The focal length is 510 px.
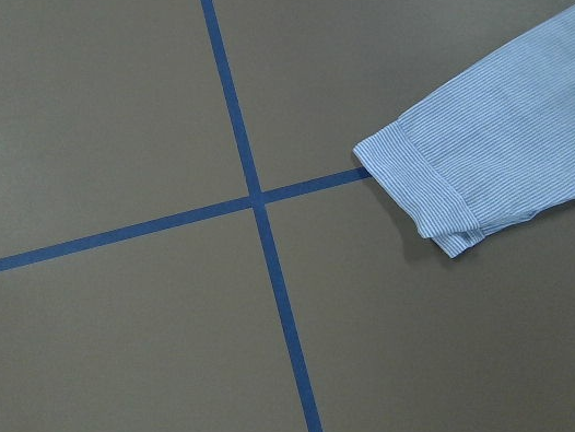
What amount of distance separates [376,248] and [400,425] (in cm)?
12.6

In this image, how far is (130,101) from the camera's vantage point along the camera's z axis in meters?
0.41

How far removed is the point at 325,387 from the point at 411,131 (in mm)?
207

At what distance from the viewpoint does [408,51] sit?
425 millimetres

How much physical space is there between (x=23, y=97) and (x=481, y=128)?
1.231 ft

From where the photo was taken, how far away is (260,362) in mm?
372

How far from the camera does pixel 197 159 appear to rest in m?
0.41

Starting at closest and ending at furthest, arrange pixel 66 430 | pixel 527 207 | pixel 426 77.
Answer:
pixel 66 430 < pixel 527 207 < pixel 426 77

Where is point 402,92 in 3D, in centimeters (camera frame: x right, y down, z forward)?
(9.4, -10.1, 41.7)

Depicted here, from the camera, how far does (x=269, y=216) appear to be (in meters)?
0.40

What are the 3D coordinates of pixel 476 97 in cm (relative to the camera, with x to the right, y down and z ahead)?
(15.2, -9.5, 41.2)

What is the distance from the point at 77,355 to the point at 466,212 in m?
0.31

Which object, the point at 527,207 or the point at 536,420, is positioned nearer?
the point at 536,420

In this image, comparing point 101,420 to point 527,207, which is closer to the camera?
point 101,420

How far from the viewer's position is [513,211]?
1.274 feet

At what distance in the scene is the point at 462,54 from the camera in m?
0.42

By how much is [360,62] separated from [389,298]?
193 mm

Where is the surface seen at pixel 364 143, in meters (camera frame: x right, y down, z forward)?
(0.061, -0.057, 0.403)

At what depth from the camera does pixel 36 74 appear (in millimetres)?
420

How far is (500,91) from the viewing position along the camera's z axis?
0.41 meters

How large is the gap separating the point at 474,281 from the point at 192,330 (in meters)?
0.21

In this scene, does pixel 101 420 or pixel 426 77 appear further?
pixel 426 77

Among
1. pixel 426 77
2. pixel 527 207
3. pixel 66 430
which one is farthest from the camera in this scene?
pixel 426 77
